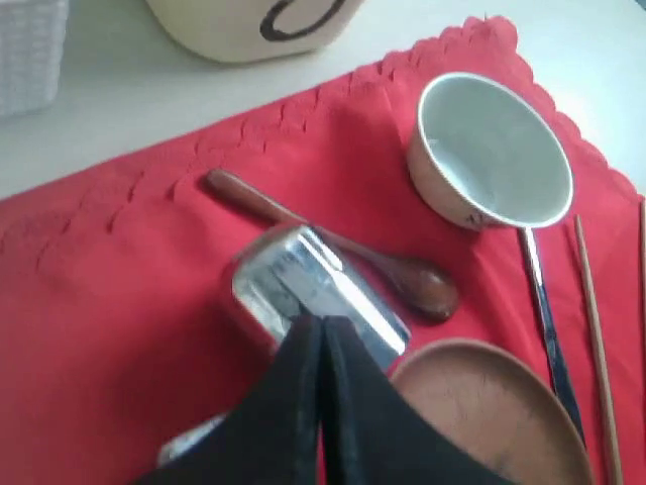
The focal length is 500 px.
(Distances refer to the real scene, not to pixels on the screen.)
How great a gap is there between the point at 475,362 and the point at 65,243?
23.4 cm

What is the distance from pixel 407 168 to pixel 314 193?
7.5 centimetres

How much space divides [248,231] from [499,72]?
30.0 centimetres

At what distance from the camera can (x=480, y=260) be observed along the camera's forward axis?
1.146 feet

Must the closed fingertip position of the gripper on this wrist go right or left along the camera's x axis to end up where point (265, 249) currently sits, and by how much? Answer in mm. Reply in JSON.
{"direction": "left", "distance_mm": 27}

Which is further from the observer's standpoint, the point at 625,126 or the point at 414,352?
the point at 625,126

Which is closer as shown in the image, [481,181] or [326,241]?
[326,241]

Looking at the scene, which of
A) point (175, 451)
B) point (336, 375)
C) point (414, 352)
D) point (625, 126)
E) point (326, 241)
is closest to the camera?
point (336, 375)

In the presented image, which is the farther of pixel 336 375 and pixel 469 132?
pixel 469 132

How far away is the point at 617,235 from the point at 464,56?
0.202 metres

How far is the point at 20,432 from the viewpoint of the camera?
20.1 cm

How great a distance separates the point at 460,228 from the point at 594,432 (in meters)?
0.155

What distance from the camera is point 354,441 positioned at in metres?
0.069

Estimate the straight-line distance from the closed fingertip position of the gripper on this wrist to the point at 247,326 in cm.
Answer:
10.8

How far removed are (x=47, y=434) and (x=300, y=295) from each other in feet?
0.382

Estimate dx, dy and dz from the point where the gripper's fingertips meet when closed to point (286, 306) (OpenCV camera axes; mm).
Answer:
(-17, 6, 98)

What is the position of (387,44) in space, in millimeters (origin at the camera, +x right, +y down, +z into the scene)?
(56, -149, 426)

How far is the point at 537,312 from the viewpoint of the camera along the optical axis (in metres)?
0.352

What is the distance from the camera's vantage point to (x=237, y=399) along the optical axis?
240 millimetres

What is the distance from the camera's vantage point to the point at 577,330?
0.358 meters

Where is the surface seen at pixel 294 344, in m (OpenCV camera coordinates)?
(-0.005, 0.025, 0.099)

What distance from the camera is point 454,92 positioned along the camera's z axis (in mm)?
359

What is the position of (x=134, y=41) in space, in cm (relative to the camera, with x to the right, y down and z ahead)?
(-11.9, -11.3, 31.9)

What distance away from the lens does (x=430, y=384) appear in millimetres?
281

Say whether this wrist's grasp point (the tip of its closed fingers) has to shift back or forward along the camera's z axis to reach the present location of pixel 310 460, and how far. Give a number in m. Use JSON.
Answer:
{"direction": "back", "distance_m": 0.055}

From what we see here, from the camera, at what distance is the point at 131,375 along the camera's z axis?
8.93 inches

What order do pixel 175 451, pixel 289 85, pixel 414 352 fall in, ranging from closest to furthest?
pixel 175 451
pixel 414 352
pixel 289 85
